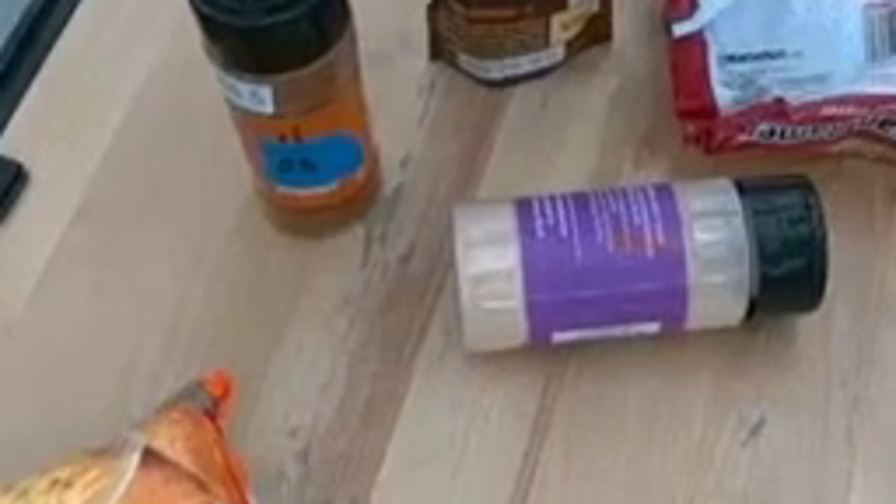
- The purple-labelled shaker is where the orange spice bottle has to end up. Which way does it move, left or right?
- Right.
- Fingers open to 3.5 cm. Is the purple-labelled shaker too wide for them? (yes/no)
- Yes.
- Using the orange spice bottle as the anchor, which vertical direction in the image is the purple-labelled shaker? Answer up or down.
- Down.
